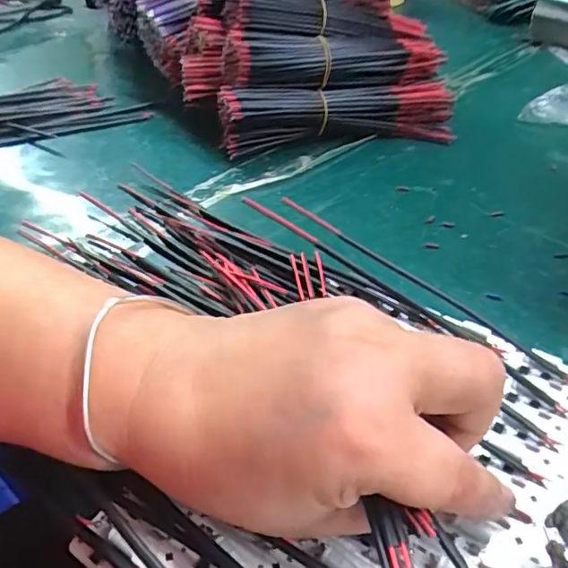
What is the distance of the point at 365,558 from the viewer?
19.4cm

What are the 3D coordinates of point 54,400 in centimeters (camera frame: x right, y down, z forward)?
(-8.0, 4.0, 18.2)

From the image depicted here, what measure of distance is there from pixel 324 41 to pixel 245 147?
0.110m

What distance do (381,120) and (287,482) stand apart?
35.9 cm

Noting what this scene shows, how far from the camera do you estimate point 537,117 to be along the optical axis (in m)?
0.467

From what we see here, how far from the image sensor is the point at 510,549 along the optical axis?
0.196m

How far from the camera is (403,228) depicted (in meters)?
0.354

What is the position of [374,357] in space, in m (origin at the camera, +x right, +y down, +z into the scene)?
(0.027, 0.022, 0.158)

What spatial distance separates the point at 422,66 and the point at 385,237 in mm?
193

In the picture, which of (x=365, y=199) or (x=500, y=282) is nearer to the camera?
(x=500, y=282)

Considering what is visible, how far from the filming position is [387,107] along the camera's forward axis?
0.442 m

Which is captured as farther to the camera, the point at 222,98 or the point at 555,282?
the point at 222,98

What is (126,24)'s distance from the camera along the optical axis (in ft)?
1.754

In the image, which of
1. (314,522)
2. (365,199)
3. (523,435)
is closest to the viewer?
(314,522)

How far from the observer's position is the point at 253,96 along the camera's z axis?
1.316ft

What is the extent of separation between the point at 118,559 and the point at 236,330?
9.5cm

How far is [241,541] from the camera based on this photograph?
0.198 m

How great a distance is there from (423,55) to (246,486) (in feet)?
1.342

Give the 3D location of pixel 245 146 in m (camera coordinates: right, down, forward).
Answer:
(-0.031, -0.111, 0.421)

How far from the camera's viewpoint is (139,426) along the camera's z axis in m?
0.178

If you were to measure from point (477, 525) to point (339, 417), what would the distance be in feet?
0.307

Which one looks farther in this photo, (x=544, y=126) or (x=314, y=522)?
(x=544, y=126)

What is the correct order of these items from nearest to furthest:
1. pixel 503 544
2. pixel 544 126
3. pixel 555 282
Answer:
pixel 503 544 → pixel 555 282 → pixel 544 126
